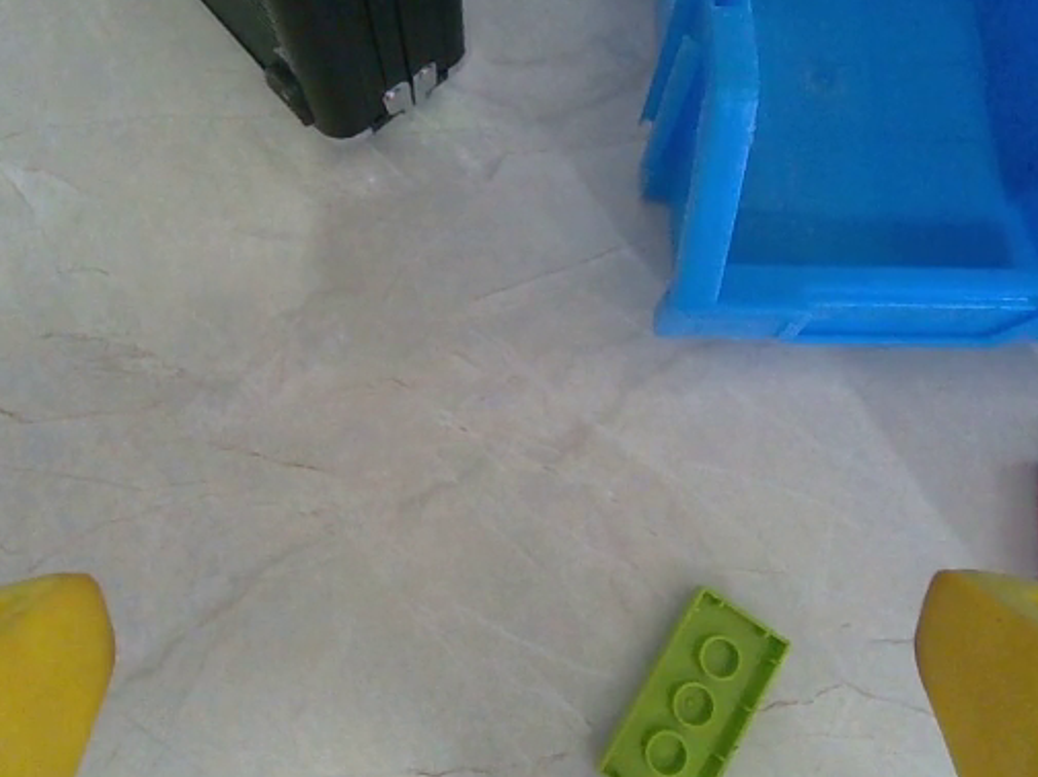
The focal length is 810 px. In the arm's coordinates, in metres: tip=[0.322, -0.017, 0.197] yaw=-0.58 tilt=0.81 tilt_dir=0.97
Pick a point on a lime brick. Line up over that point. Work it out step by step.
Lime brick: pixel (693, 724)
Where the gripper would land: (495, 612)
Offset right in the image: about 0.060 m
Offset up in the image: about -0.032 m
Image right, in the arm's axes = (cos(yaw), sin(yaw)) = (cos(-0.58), sin(-0.58)) = (0.836, -0.548)
Image up, in the arm's axes = (-sin(yaw), cos(yaw)) = (0.548, 0.836)
Move = offset right * image right + offset up * image up = 0.060 * (0.836, -0.548) + (-0.032) * (0.548, 0.836) = (0.033, -0.060) m
Target = tip + move = (0.322, -0.017) + (0.033, -0.060) = (0.355, -0.077) m
Length of the move = sqrt(0.033^2 + (-0.060)^2) = 0.068 m
Lined up to begin with (within 0.02 m)? 0.068 >= 0.02, so no
